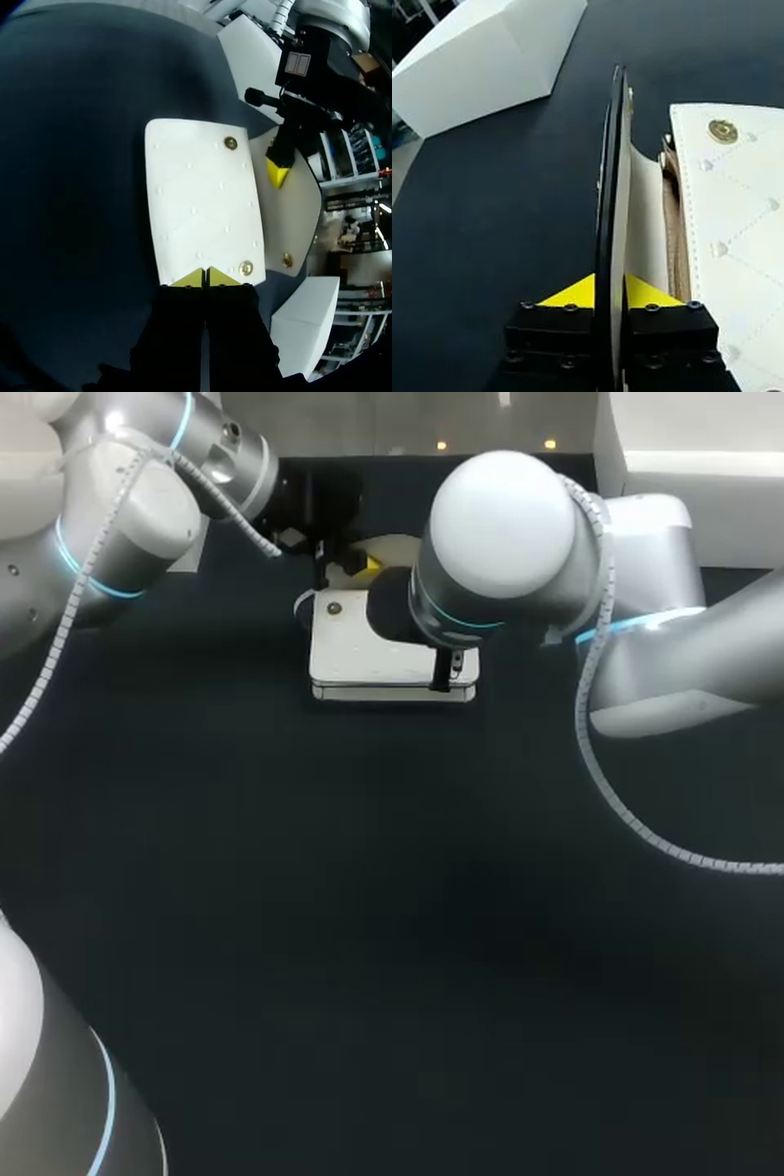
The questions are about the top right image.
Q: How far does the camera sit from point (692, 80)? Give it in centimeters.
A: That's 34 centimeters.
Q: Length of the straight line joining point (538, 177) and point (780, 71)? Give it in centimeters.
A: roughly 31 centimeters
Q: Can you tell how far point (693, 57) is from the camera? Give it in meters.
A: I'd estimate 0.36 meters.
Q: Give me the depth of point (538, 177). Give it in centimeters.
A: Roughly 34 centimeters.
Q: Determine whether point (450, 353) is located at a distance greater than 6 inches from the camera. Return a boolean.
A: true
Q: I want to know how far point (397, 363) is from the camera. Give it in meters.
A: 0.27 meters.
